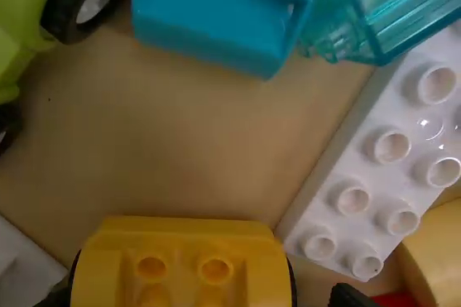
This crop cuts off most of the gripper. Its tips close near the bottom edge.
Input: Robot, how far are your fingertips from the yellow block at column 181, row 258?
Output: roughly 2.3cm
